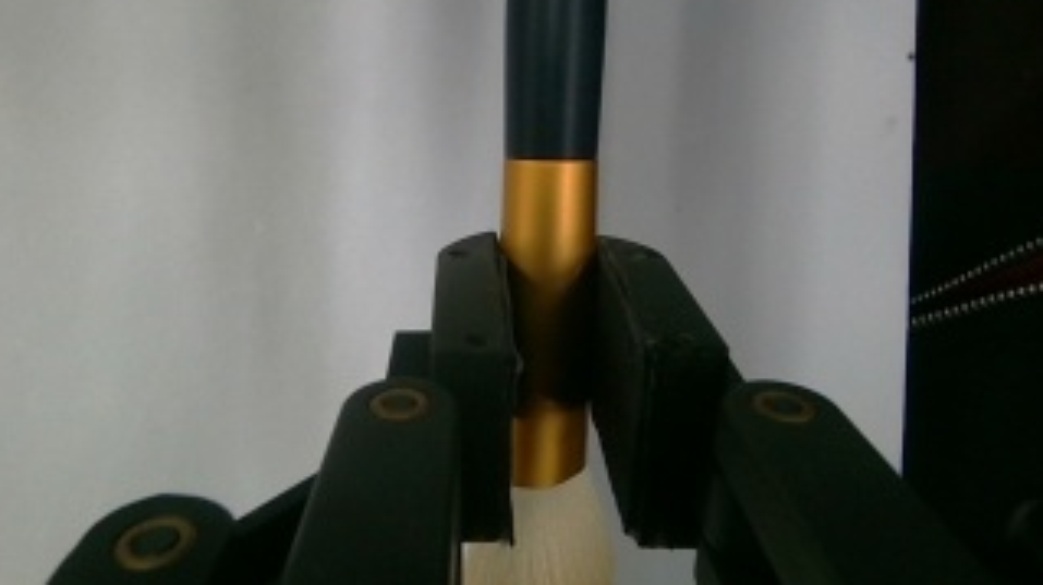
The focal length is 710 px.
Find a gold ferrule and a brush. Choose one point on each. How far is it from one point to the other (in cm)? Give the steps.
Gold ferrule: at (547, 184), depth ~ 8.6 cm
Brush: at (537, 580), depth ~ 9.4 cm
Difference across the image ~ 5.1 cm
Depth difference = 9.4 - 8.6 = 0.8 cm
Distance = sqrt(difference across the image**2 + depth difference**2) = sqrt(5.1**2 + 0.8**2) = 5.2 cm
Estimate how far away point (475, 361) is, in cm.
7.4
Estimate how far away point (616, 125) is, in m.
0.192
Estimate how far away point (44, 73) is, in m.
0.178
